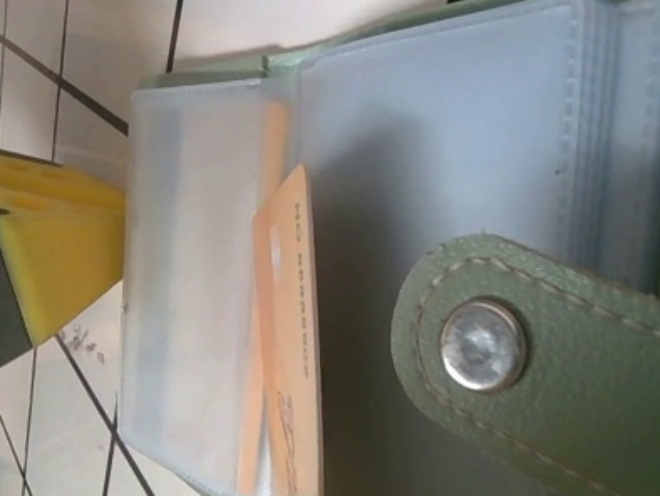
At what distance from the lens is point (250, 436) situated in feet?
0.442

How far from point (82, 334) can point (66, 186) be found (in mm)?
77

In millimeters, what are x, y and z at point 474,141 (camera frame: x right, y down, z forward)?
(19, -14, 89)

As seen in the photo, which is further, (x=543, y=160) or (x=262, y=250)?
(x=262, y=250)

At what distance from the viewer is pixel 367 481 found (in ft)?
0.373

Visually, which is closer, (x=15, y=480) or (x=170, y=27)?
(x=170, y=27)

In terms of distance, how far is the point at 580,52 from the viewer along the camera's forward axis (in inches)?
3.09

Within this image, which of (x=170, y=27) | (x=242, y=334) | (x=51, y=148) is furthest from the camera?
(x=51, y=148)

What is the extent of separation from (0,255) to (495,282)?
0.131 metres

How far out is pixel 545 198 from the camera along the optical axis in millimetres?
80

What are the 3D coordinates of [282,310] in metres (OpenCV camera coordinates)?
(-0.008, 0.010, 0.108)

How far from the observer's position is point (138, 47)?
206mm

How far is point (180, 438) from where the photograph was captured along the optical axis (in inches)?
6.19

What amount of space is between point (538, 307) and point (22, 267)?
0.133 meters

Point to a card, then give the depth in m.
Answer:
(292, 341), 0.102 m

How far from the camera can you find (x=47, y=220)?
0.163 meters

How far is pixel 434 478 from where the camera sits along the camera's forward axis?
0.335 feet

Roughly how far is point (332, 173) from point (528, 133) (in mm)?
40
